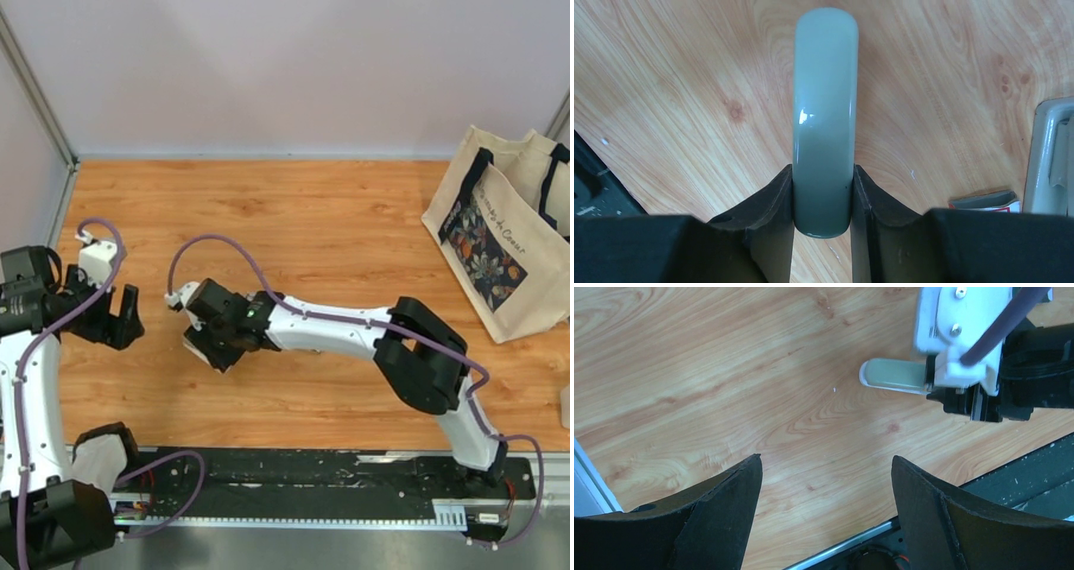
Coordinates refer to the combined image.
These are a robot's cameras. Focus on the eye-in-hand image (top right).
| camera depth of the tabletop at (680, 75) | 6 inches. |
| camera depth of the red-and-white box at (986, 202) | 7 inches. |
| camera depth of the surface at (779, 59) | 6 inches. |
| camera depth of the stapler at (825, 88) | 4 inches. |
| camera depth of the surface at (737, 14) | 6 inches. |
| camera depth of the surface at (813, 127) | 4 inches. |
